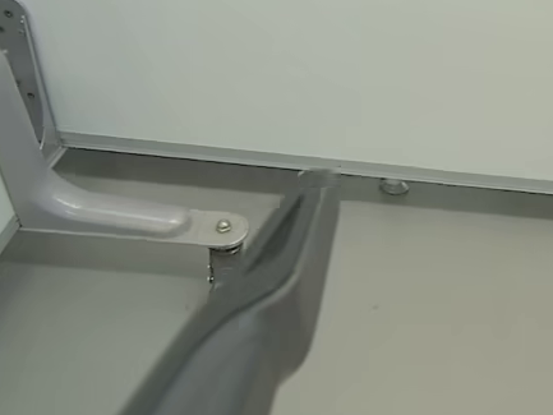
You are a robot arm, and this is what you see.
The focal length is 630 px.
The spot at (189, 296) — depth? Reply in plain English. Close to 0.664 meters.
Guess how far the spot at (41, 333) is from the lens. Reply in plain English. 0.641 meters or so.
What is the distance between the spot at (41, 333) and the spot at (4, 33), measured point to point? Reply in plain English. ~0.274 meters
Find the distance between the spot at (339, 390) and the spot at (189, 296). Reply in plain English. Roughly 0.178 meters in a straight line.
Based on this photo, what's the distance between the spot at (136, 347) and the spot at (400, 157)? Reply in plain English. Roughly 0.317 meters.
What's the z-distance of the spot at (339, 390) from the camera? Reply in plain English. The depth is 0.582 meters.
In this image, is the spot at (4, 33) over 2 meters away from the camera? Reply YES or NO. NO
